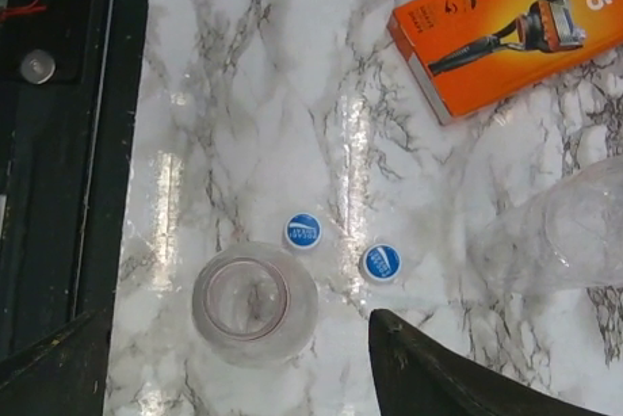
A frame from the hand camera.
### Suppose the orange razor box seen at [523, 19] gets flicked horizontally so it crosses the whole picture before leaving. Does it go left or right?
left

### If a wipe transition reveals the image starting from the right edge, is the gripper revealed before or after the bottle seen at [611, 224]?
after

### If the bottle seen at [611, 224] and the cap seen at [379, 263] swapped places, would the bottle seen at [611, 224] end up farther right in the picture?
no

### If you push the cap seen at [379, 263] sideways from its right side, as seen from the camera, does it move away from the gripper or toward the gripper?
toward the gripper

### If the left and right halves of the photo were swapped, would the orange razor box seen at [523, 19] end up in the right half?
no

